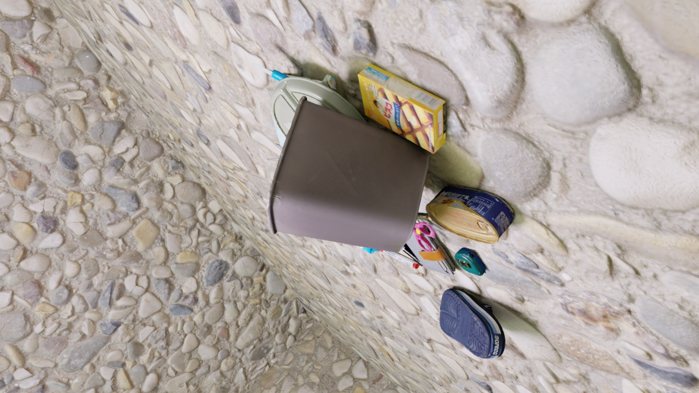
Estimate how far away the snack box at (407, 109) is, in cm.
73.3
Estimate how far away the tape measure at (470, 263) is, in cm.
95.5
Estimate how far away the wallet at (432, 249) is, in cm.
105.5
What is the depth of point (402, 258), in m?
1.242
